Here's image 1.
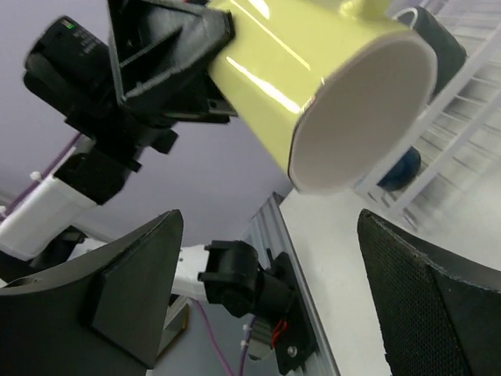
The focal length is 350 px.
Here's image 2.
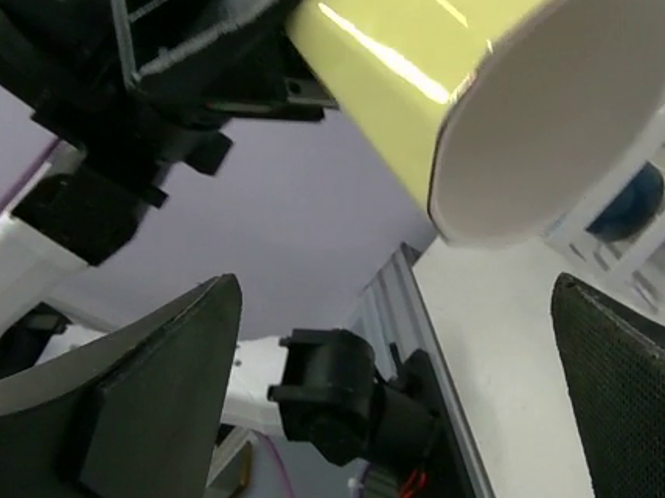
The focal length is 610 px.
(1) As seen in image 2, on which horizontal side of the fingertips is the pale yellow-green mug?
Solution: Right
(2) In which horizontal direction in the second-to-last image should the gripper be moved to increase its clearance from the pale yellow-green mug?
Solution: Left
